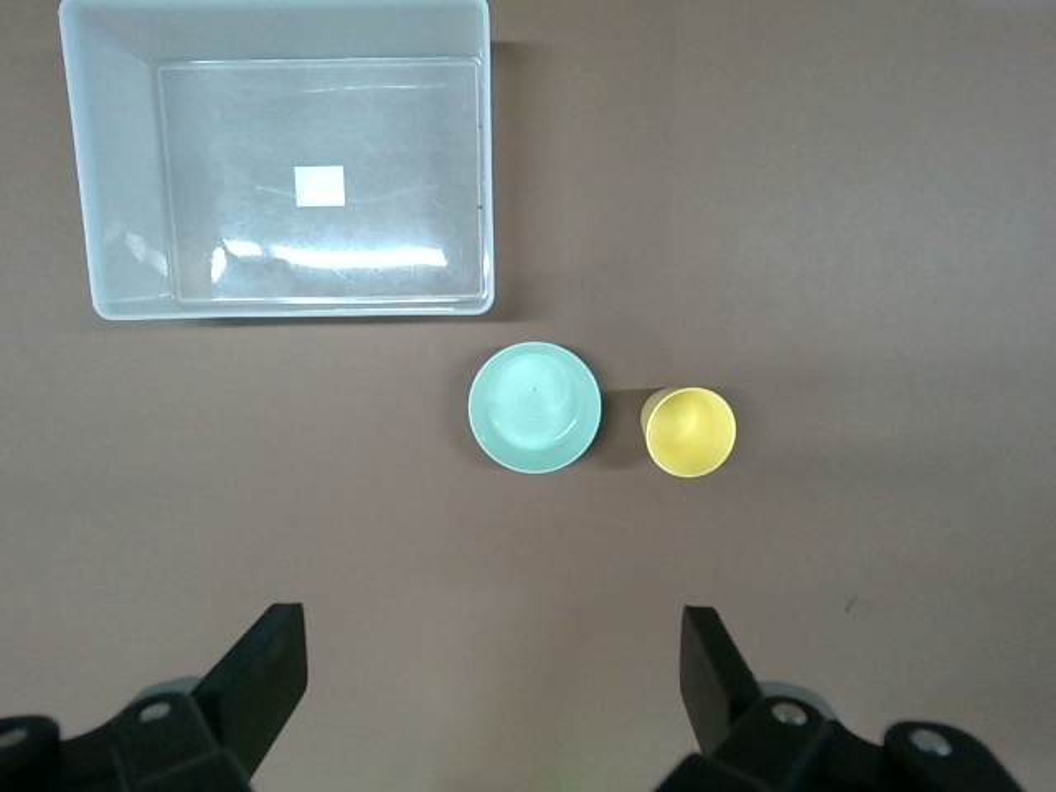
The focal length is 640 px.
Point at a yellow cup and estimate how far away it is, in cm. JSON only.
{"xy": [687, 421], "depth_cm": 58.3}
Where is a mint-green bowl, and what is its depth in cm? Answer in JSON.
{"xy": [533, 395], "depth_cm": 62.0}
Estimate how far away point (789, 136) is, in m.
0.588
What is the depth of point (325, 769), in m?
0.683
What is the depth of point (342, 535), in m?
0.642
